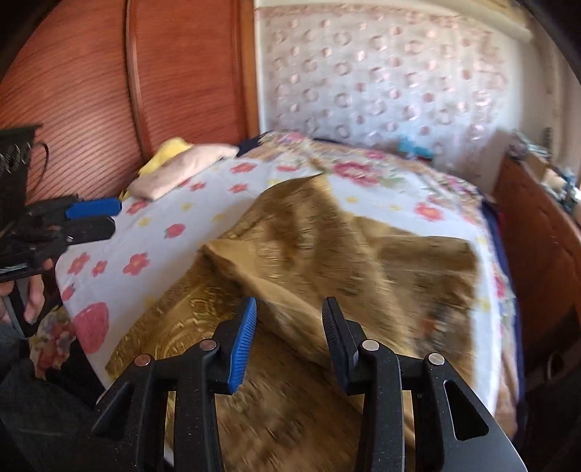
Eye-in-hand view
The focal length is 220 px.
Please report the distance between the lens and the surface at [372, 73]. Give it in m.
Approx. 1.38 m.

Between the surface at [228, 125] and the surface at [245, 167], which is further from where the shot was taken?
The surface at [228, 125].

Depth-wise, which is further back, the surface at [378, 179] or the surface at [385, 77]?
The surface at [385, 77].

